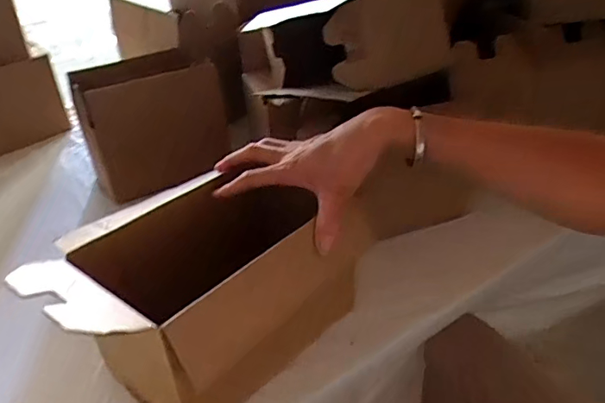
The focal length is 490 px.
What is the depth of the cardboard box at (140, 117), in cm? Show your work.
Opposite edges: (85, 140), (226, 105)
Real size ≈ 23.0 cm
Size in pixels = √((226 - 85)² + (140 - 105)²) = 145 px
Depth = focal length × real size / size in pixels = 490 × 23.0 / 145 = 77.7 cm
